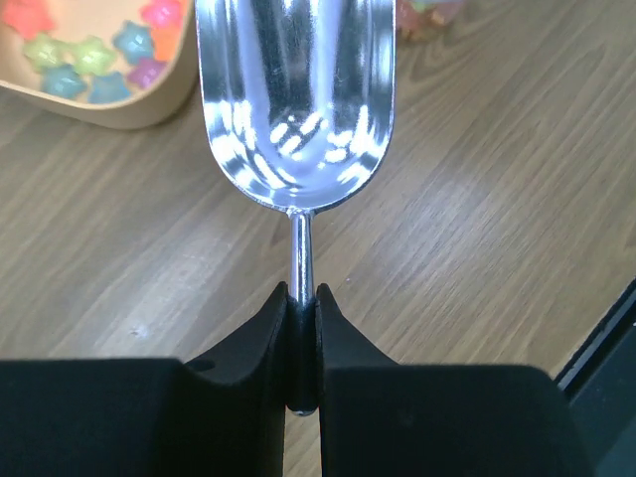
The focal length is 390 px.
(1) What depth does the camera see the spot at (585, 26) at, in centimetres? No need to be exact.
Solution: 24 cm from the camera.
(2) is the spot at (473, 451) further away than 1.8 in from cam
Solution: nope
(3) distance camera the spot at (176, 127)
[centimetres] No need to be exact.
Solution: Its depth is about 21 cm.
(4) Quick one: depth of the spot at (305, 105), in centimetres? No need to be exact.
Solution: About 12 cm from the camera.
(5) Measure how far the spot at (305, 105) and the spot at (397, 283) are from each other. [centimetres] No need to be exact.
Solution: ~14 cm
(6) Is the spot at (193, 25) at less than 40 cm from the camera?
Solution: yep
